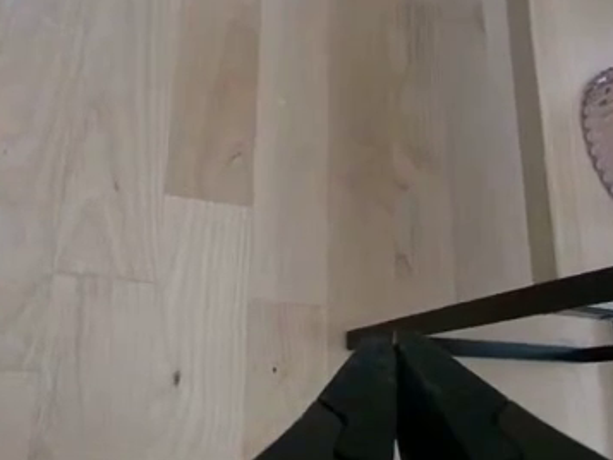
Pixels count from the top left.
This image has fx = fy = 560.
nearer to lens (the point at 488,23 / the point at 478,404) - the point at 478,404
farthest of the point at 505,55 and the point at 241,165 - the point at 505,55
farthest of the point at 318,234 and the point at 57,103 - the point at 318,234
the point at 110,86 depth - 29.8cm
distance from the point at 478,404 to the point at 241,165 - 26.2cm
